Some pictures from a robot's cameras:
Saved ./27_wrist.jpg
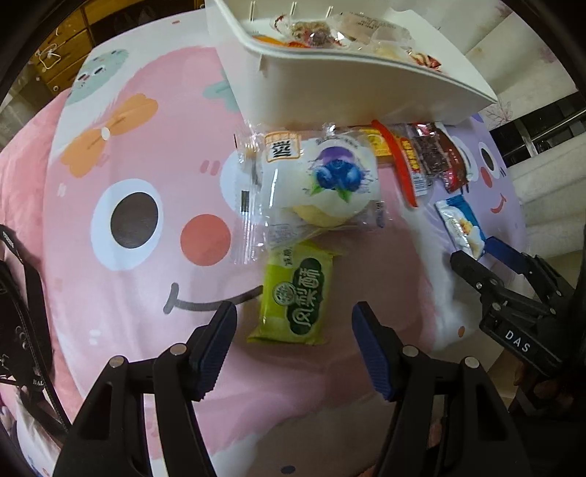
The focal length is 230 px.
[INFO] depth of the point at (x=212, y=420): 4.7 in
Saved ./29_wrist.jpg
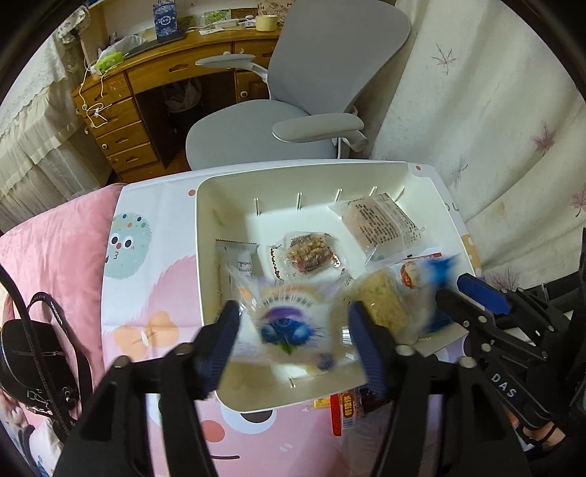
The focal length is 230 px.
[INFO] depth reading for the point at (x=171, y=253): 11.5 in
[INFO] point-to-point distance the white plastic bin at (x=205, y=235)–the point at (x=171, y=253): 3.9 in
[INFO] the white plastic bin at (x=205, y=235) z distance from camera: 9.3 in
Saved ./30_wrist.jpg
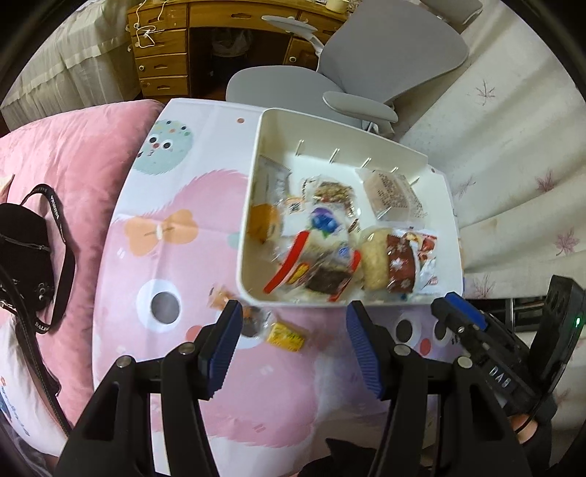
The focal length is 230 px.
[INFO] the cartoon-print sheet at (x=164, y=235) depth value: 10.6 in
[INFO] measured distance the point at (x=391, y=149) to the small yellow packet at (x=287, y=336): 12.6 in
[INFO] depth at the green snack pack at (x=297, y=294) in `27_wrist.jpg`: 5.1 in
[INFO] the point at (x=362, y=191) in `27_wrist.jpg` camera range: 5.0 in
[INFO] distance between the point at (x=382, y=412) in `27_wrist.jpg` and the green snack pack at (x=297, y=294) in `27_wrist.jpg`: 5.5 in
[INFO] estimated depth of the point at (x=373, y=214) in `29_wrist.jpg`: 11.1 in
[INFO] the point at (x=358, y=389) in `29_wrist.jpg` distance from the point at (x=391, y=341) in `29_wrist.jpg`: 7.4 in
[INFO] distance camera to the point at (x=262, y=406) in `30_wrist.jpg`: 9.6 in
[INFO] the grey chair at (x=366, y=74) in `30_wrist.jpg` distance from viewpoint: 21.2 in
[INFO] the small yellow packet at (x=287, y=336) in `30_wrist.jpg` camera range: 10.2 in
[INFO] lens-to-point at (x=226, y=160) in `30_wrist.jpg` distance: 12.6 in
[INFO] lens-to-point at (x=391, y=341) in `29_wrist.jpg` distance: 3.2 in
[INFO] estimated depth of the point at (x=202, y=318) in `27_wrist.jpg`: 5.2 in
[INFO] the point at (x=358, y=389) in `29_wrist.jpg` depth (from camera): 8.6 in
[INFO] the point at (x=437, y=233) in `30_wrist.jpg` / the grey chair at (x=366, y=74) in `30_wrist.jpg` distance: 22.8 in
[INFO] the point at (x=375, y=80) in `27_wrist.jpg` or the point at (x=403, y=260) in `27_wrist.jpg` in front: the point at (x=375, y=80) in `27_wrist.jpg`
